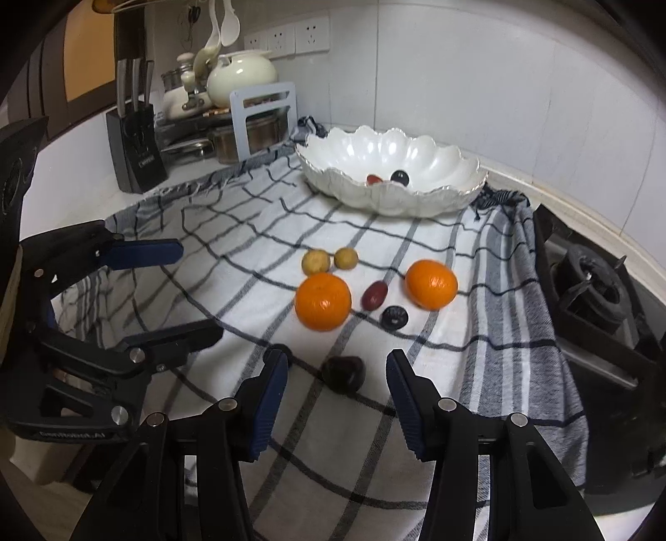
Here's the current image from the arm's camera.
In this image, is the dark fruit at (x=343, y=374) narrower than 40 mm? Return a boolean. true
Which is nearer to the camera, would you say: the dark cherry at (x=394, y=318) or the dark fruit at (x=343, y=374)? the dark fruit
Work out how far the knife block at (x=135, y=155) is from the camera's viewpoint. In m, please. around 0.374 m
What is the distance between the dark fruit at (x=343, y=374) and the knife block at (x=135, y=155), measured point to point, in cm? around 60.2 cm
